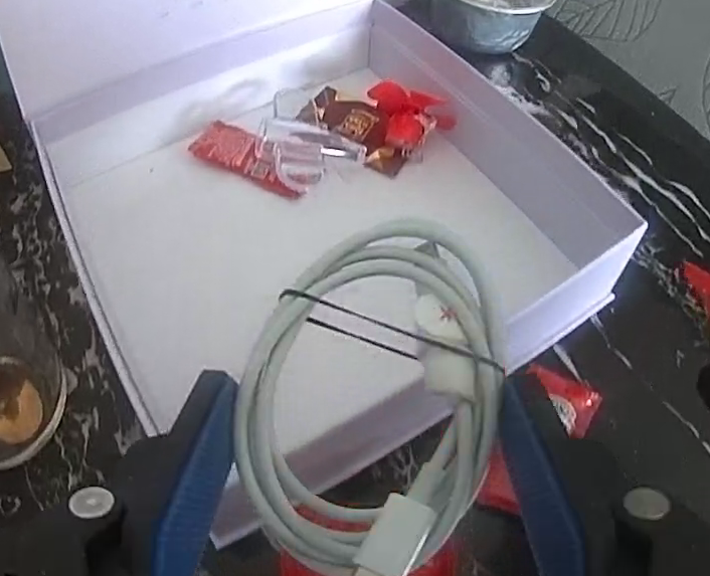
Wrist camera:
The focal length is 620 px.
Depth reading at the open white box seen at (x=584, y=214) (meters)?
0.283 m
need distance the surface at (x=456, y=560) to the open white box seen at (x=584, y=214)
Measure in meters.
0.170 m
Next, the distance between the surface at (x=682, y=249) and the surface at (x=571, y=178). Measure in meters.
0.096 m
